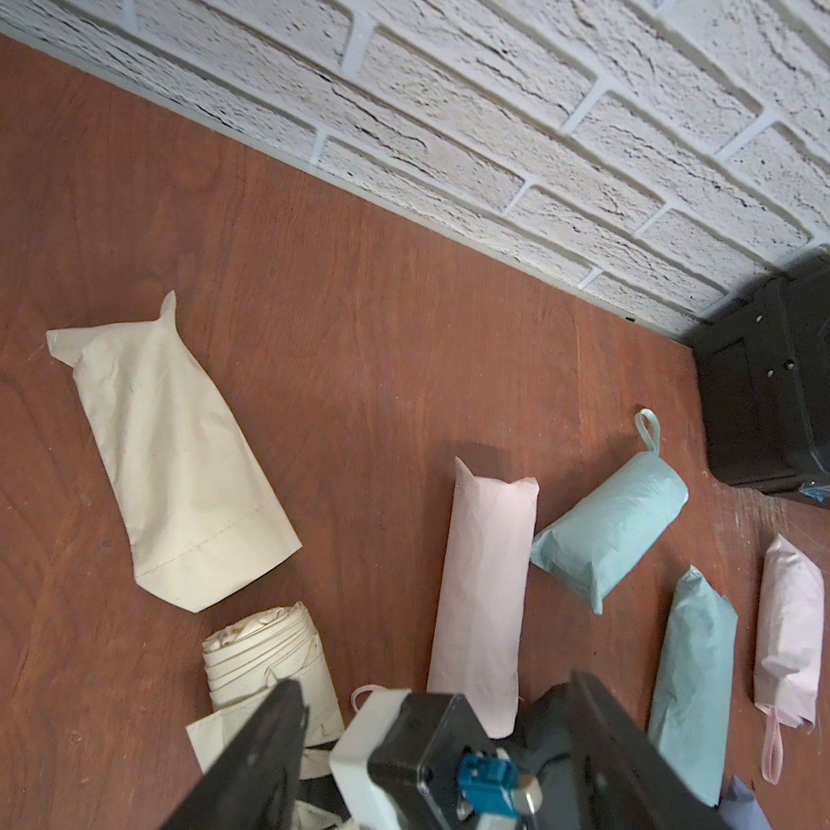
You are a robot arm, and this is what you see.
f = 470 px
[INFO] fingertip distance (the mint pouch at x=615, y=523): 33 centimeters
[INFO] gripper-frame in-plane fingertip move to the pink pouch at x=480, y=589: right: 3 centimeters; down: 15 centimeters
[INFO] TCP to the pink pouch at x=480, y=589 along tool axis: 18 centimeters
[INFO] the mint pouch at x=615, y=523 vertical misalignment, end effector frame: down: 15 centimeters
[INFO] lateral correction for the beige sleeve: left
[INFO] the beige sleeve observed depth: 26 centimeters
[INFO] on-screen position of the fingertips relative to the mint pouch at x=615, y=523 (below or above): below
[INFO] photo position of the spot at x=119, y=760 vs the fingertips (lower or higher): lower
